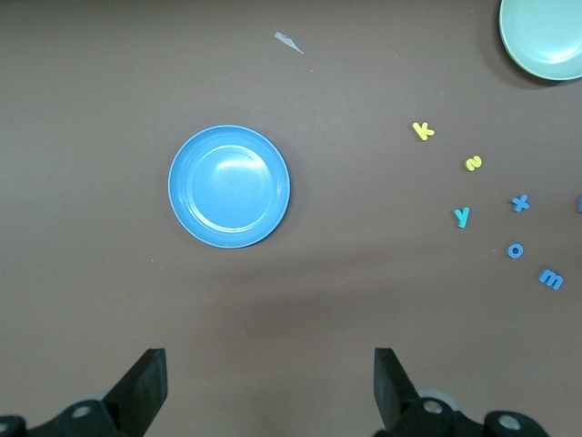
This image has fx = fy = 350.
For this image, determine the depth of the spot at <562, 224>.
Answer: 59.0cm
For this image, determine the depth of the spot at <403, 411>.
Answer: 11.1cm
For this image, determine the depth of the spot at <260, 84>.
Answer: 57.5cm
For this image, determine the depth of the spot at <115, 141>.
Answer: 58.9cm
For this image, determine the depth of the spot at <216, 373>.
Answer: 63.0cm
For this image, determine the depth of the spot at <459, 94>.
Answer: 57.0cm
